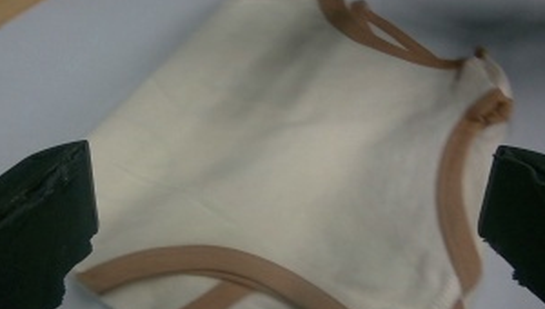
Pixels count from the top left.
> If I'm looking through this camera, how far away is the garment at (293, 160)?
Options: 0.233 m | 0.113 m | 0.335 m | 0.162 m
0.233 m
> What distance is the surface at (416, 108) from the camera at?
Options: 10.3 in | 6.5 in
10.3 in
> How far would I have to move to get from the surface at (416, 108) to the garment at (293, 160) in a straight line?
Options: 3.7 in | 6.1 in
3.7 in
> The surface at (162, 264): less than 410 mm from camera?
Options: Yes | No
Yes
